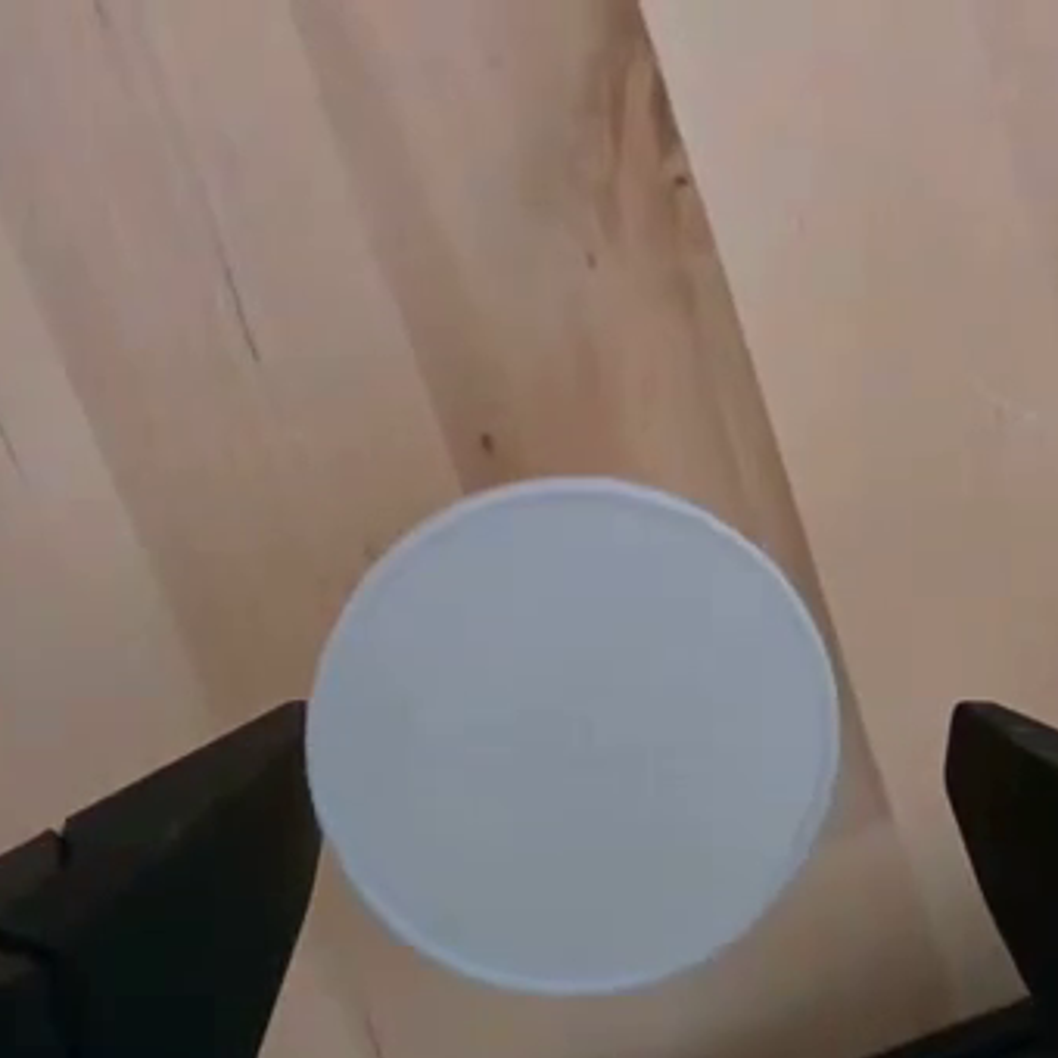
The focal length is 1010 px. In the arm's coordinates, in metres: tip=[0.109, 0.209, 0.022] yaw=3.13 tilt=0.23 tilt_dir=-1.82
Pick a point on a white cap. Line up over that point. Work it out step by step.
White cap: pixel (571, 732)
Where the gripper would land: (650, 736)
Offset right in the picture ≈ -0.010 m
Offset up in the picture ≈ 0.009 m
Picture right, in the arm's axes = (cos(yaw), sin(yaw)) = (cos(3.13), sin(3.13)) = (-1.000, 0.012)
Picture up, in the arm's axes = (-sin(yaw), cos(yaw)) = (-0.012, -1.000)
Move = offset right × picture right + offset up × picture up = -0.010 × (-1.000, 0.012) + 0.009 × (-0.012, -1.000) = (0.010, -0.009) m
New position = tip + move = (0.109, 0.209) + (0.010, -0.009) = (0.119, 0.200) m
Distance to move = √(0.010² + (-0.009)²) = 0.013 m
Lined up before moving (within 0.02 m)? 0.013 < 0.02, so yes
